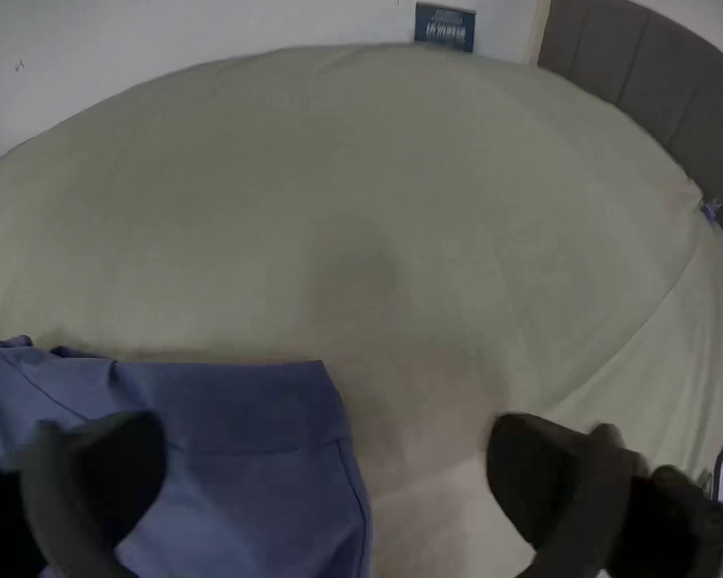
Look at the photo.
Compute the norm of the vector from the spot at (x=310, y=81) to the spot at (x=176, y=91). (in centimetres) Roughly 31.1cm
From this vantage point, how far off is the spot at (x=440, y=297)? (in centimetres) Roughly 15.2cm
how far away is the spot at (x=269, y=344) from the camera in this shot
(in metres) Roughly 0.136m
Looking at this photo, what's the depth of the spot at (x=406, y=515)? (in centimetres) Roughly 9.8cm
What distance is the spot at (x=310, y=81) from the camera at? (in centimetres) Roughly 34.2cm
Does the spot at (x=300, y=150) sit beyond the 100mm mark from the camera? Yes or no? Yes
